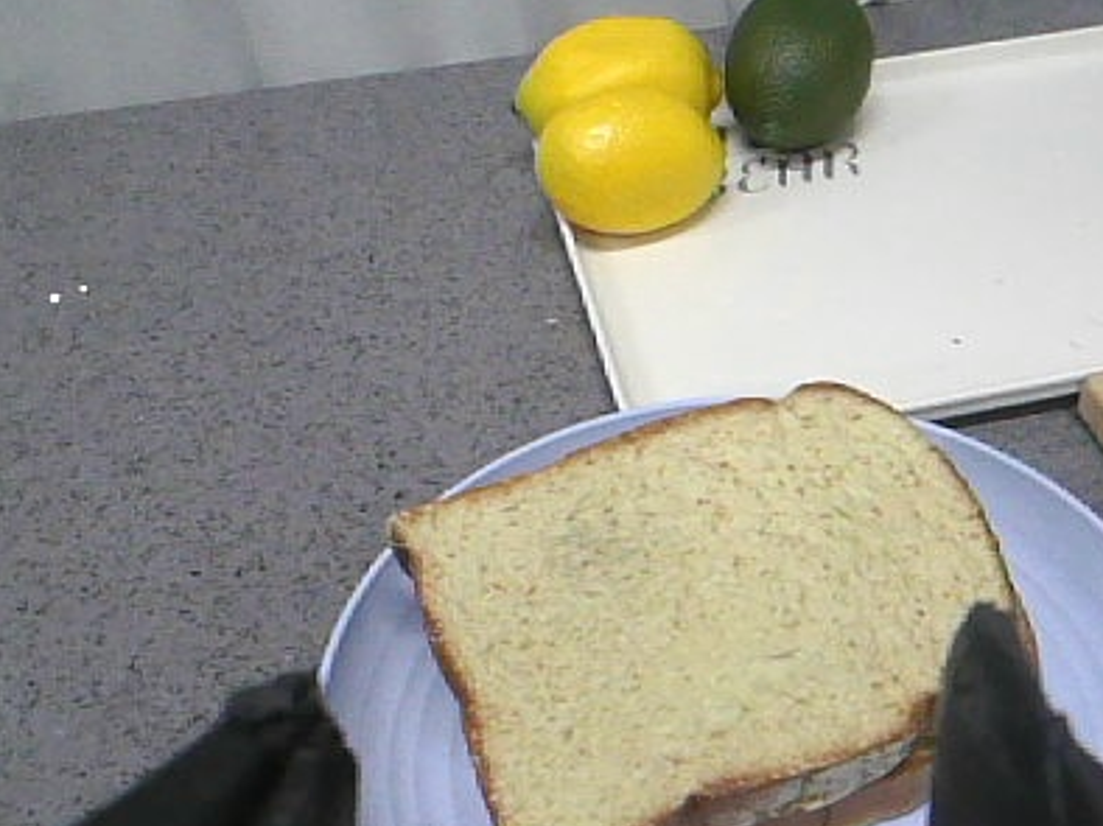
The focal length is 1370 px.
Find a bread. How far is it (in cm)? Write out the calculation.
Pixel: (695, 623)
Edges: (466, 725), (995, 542)
Apparent size = sqrt((995 - 466)**2 + (725 - 542)**2) = 560 px
True size ~ 13.7 cm
Distance = focal length * true size / apparent size = 1370 * 13.7 / 560 = 33.5 cm
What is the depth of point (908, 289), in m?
0.53
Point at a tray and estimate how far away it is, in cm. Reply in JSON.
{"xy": [1042, 211], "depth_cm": 57.4}
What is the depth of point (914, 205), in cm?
58.3
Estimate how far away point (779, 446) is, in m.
0.36
